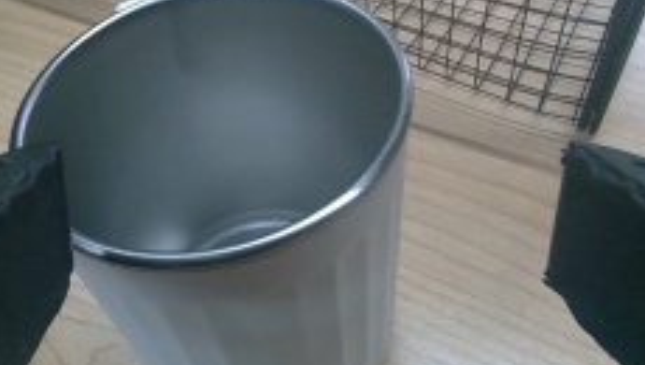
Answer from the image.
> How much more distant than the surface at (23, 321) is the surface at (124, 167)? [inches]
3.9 inches
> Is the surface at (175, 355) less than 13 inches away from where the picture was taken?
yes
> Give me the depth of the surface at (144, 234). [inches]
7.4 inches
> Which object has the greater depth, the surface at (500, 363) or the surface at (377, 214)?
the surface at (500, 363)
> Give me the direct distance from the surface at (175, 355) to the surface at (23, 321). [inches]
2.5 inches
